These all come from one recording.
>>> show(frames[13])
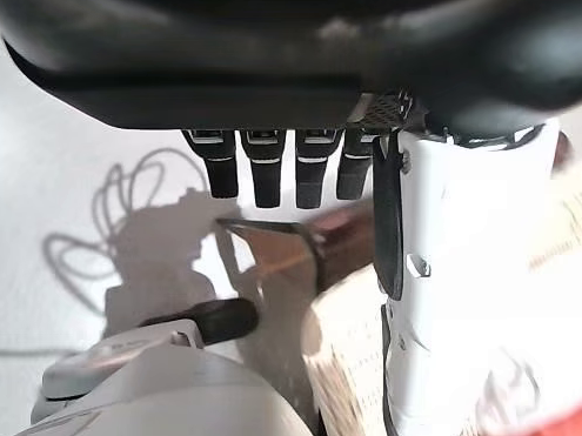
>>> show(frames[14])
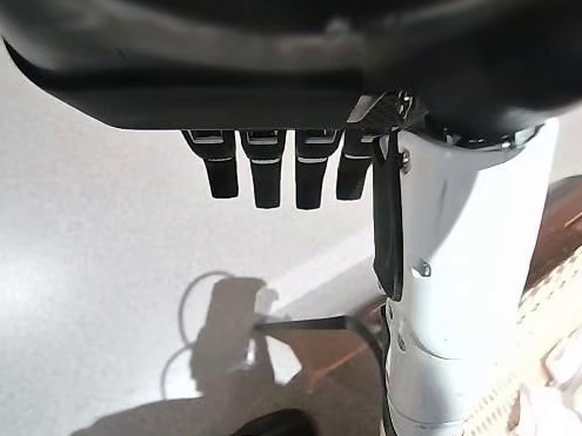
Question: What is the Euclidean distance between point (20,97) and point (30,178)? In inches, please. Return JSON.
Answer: {"value_in": 5.7}

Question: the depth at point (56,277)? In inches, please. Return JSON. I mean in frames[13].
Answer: {"value_in": 21.1}

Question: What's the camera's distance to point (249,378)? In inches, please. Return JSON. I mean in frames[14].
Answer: {"value_in": 21.1}

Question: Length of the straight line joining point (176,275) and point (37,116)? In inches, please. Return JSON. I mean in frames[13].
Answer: {"value_in": 11.3}

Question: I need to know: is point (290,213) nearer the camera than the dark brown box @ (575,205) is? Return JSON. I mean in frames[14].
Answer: {"value": false}

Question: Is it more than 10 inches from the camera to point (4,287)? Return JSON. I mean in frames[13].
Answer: {"value": true}

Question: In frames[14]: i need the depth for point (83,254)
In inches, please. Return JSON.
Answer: {"value_in": 21.6}

